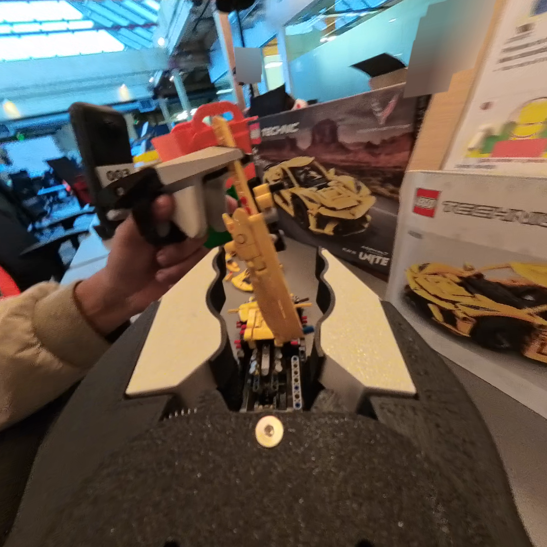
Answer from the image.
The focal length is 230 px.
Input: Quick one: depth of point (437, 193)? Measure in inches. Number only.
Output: 8.4
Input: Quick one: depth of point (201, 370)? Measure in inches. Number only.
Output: 2.6
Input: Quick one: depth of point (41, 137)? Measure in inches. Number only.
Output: 185.6
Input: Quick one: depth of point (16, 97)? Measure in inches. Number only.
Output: 168.8
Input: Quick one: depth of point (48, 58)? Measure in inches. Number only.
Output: 168.8
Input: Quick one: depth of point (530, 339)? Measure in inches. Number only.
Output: 7.6
